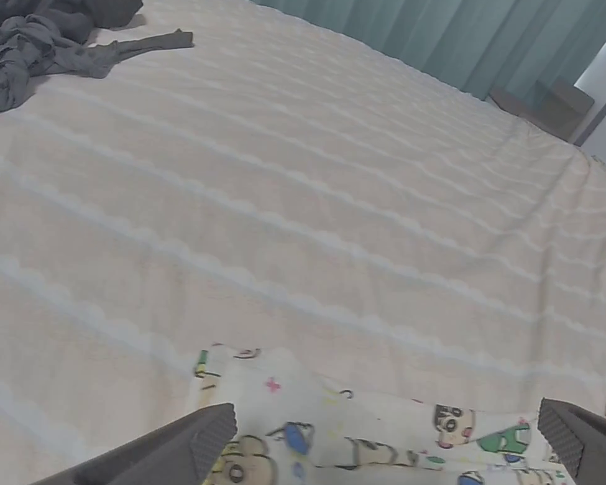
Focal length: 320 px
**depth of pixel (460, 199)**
17.5 inches

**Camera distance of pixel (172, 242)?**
10.6 inches

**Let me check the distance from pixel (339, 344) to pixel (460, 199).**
12.9 inches

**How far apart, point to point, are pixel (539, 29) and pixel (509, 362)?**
63.2 inches

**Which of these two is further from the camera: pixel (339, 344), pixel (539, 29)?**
pixel (539, 29)

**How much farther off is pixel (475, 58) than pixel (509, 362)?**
37.0 inches

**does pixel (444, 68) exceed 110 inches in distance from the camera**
no

